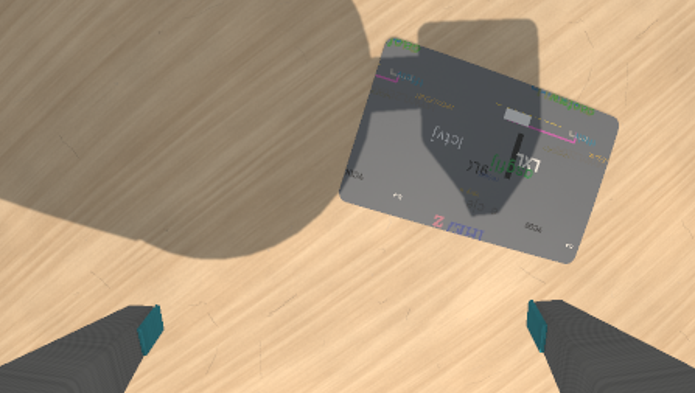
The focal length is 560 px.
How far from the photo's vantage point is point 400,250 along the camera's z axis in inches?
7.14

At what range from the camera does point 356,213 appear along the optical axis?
7.02 inches

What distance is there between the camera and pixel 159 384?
0.614ft

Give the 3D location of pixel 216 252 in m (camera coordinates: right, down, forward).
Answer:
(-0.043, 0.018, 0.179)

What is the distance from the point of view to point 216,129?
17.1 centimetres

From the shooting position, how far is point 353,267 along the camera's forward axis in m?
0.182

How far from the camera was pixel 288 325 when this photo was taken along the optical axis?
0.605 ft

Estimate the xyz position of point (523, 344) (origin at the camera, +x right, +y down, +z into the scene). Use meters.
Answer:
(0.063, 0.054, 0.190)

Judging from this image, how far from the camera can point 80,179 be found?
0.564 feet

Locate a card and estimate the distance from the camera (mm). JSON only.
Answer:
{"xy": [478, 153], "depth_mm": 176}

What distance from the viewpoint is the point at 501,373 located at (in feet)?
0.631
